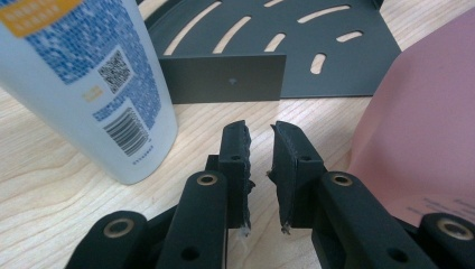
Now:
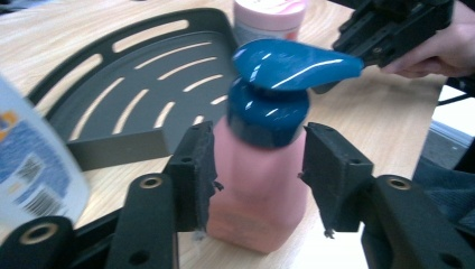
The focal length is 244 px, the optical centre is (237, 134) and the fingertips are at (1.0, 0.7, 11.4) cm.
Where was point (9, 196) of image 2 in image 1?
[89, 104]
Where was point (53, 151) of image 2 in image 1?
[144, 57]
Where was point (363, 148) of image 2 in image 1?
out of view
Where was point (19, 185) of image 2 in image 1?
[101, 91]
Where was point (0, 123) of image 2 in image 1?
out of view
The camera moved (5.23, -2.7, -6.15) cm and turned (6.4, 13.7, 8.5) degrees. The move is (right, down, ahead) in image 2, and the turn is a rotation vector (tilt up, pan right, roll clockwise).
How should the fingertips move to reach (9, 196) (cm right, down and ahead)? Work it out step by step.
Same point in image 1: (89, 104)
Lens distortion: small
With the camera's turn undone = (89, 104) rotated by (-6.4, -13.7, -8.5) degrees = (-7, 160)
Shift in y = 160 - 196 = -36 px
Pixels from centre = 160 - 134 = 26 px
Depth = (focal length * move down - pixels from centre * move ahead) / shift = (244 * (-2.7) - 26 * (-6.15)) / (-36) = (-658.8 - (-159.9)) / (-36) = -498.9 / (-36) = 13.9 cm
Right of the camera = (x - centre x) * depth / focal length = (9 - 237) * 13.9 / 244 = -13.0 cm
Down from the camera = (y - centre y) * depth / focal length = (196 - 134) * 13.9 / 244 = 3.5 cm
Offset = (right, down, depth) - fingertips = (-13.0, 3.5, 13.9) - (1.0, 0.7, 11.4) = (-14.0, 2.8, 2.5) cm
Would the fingertips close on that exact spot? no
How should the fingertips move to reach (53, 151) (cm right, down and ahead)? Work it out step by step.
Same point in image 1: (144, 57)
Lens distortion: small
With the camera's turn undone = (144, 57) rotated by (-6.4, -13.7, -8.5) degrees = (63, 98)
Shift in y = 98 - 151 = -53 px
Pixels from centre = 98 - 134 = -36 px
Depth = (focal length * move down - pixels from centre * move ahead) / shift = (244 * (-2.7) - (-36) * (-6.15)) / (-53) = (-658.8 - 221.4) / (-53) = -880.2 / (-53) = 16.6 cm
Right of the camera ~ -12.7 cm
Down from the camera ~ 1.2 cm
Offset = (right, down, depth) - fingertips = (-12.7, 1.2, 16.6) - (1.0, 0.7, 11.4) = (-13.7, 0.5, 5.2) cm
Would the fingertips close on that exact spot? no
